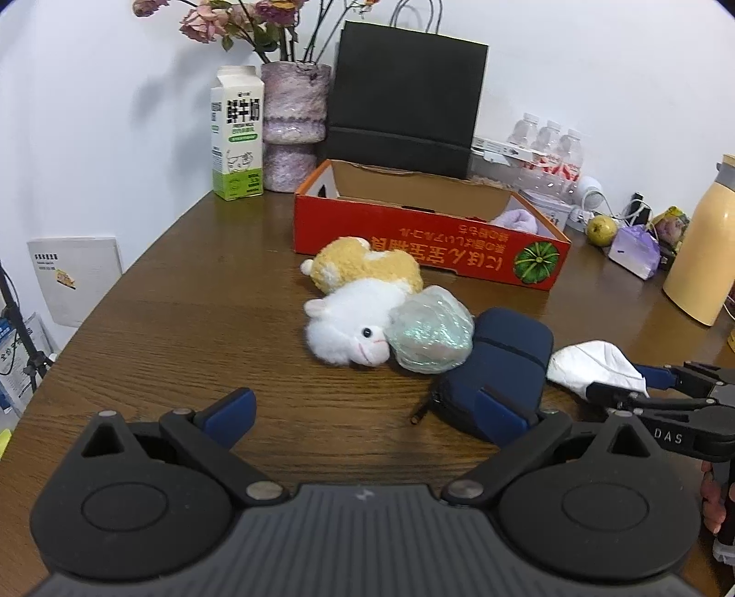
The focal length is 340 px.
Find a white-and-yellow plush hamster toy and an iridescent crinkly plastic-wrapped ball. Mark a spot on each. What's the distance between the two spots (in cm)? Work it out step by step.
White-and-yellow plush hamster toy: at (363, 283), depth ≈ 25.6 cm
Iridescent crinkly plastic-wrapped ball: at (430, 330), depth ≈ 21.1 cm
Offset in the image plane ≈ 5.3 cm
Depth offset = 25.6 - 21.1 = 4.5 cm
Straight-line distance = sqrt(offset in the image plane^2 + depth offset^2) = sqrt(5.3^2 + 4.5^2) = 7.0 cm
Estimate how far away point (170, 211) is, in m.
0.69
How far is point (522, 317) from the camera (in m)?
0.29
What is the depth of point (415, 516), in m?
0.05
